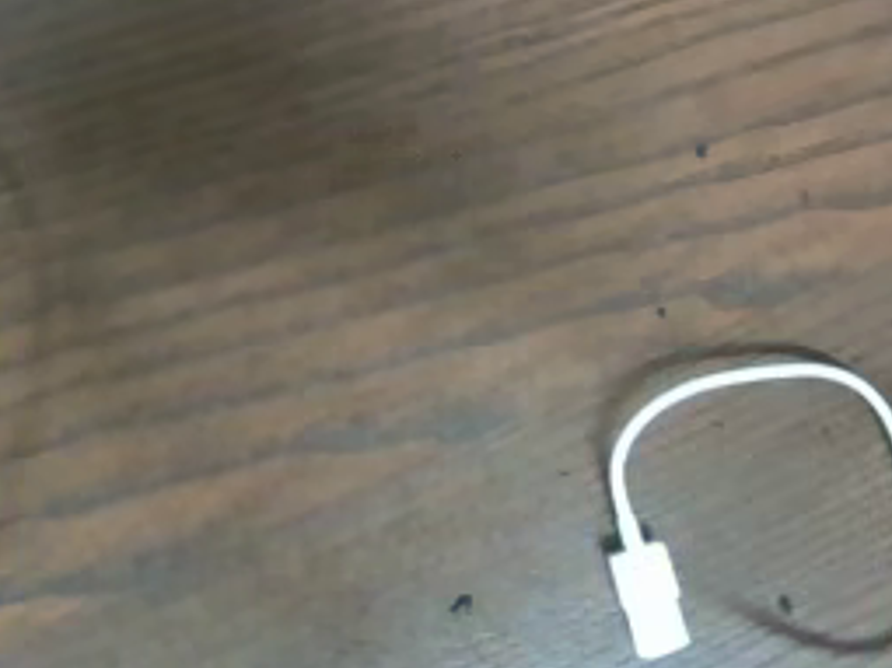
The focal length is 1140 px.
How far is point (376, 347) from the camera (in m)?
0.28
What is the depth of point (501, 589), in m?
0.28
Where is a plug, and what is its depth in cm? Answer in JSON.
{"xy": [641, 564], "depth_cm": 28.1}
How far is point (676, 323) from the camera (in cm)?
29.5
